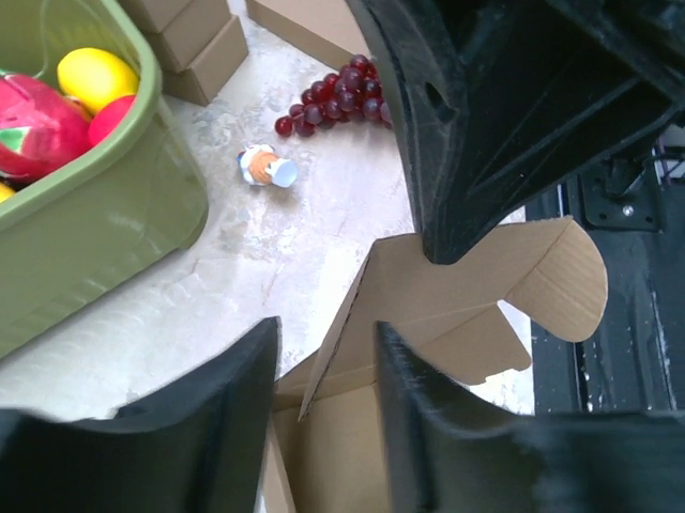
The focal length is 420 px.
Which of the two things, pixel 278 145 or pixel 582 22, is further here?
pixel 278 145

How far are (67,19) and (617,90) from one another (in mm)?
489

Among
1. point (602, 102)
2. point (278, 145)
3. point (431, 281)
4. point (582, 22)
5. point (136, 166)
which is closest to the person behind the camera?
point (582, 22)

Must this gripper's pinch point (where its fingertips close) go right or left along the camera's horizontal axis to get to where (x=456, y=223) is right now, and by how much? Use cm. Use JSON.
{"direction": "right", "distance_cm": 4.0}

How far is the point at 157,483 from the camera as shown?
4.8 cm

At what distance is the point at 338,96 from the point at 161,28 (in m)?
0.175

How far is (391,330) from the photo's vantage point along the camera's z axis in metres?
0.127

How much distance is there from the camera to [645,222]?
379 millimetres

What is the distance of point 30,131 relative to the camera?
1.123 ft

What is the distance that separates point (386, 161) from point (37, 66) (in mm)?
373

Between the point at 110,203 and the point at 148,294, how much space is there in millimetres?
130

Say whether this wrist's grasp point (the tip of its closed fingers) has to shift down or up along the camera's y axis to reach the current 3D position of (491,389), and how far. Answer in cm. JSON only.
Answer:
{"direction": "down", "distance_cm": 8.1}

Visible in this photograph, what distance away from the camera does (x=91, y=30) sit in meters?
0.399

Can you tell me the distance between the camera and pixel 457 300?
7.44 inches

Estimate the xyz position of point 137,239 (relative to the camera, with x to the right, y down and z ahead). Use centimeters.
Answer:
(-17.2, -1.6, 33.6)

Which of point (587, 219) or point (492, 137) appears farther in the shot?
point (587, 219)

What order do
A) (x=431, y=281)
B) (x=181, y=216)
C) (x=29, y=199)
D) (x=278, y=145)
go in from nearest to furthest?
(x=431, y=281) < (x=29, y=199) < (x=181, y=216) < (x=278, y=145)

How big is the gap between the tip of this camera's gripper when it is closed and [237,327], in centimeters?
24.5

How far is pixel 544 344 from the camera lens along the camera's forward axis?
0.351m

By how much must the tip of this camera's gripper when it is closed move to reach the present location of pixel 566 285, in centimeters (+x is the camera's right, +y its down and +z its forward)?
(10.8, -1.3, 4.1)

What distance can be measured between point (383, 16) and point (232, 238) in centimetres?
36.2

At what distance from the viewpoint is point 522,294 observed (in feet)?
0.678

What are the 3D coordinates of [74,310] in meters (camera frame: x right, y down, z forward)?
(-0.240, 0.044, 0.360)

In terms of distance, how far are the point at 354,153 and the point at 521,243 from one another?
0.963 ft

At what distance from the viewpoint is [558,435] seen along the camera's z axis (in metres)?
0.032

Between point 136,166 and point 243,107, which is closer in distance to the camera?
point 136,166

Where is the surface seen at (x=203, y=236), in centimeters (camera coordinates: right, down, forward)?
(-14.4, -2.3, 41.1)
